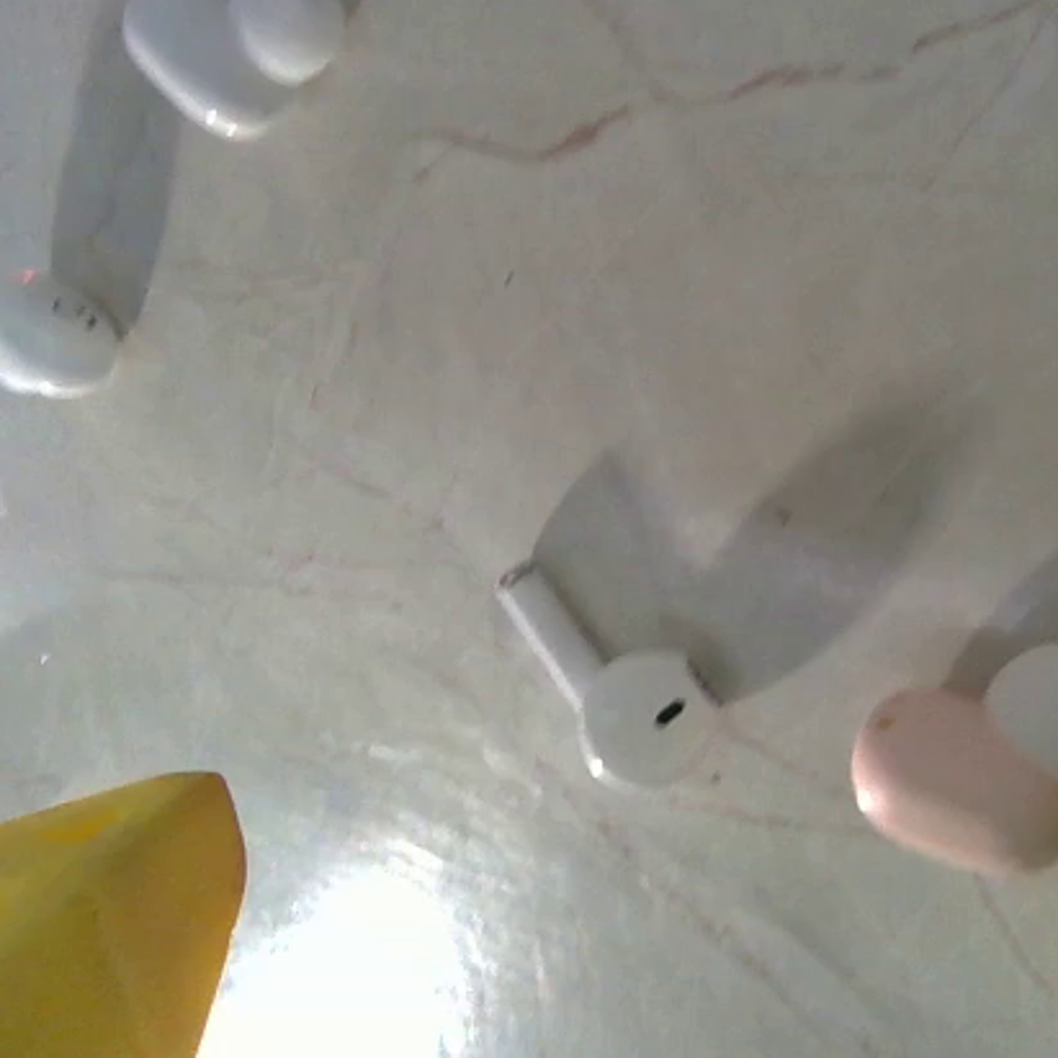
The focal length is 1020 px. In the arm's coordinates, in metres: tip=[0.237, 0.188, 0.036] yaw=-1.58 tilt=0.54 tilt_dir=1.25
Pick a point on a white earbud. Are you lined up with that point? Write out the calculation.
White earbud: at (621, 698)
Going straight down, the gripper lands at: (781, 686)
Gap right in the image ≈ -0.016 m
Gap up in the image ≈ -0.001 m
Image right, in the arm's axes = (cos(yaw), sin(yaw)) = (cos(-1.58), sin(-1.58)) = (-0.009, -1.000)
Image up, in the arm's axes = (-sin(yaw), cos(yaw)) = (1.000, -0.009)
Move = gap right · image right + gap up · image up = -0.016 · (-0.009, -1.000) + (-0.001) · (1.000, -0.009) = (-0.001, 0.016) m
New position = tip + move = (0.237, 0.188) + (-0.001, 0.016) = (0.236, 0.204) m
Length of the move = √((-0.001)² + 0.016²) = 0.016 m
Lined up (within 0.02 m)? 0.016 < 0.02, so yes
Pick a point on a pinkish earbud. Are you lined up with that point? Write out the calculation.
Pinkish earbud: at (969, 765)
Going straight down, the gripper lands at: (781, 686)
Gap right in the image ≈ 0.023 m
Gap up in the image ≈ 0.002 m
Image right, in the arm's axes = (cos(yaw), sin(yaw)) = (cos(-1.58), sin(-1.58)) = (-0.009, -1.000)
Image up, in the arm's axes = (-sin(yaw), cos(yaw)) = (1.000, -0.009)
Move = gap right · image right + gap up · image up = 0.023 · (-0.009, -1.000) + 0.002 · (1.000, -0.009) = (0.002, -0.023) m
New position = tip + move = (0.237, 0.188) + (0.002, -0.023) = (0.239, 0.165) m
Length of the move = √(0.002² + (-0.023)²) = 0.023 m
Lined up (within 0.02 m)? 0.023 ≥ 0.02, so no
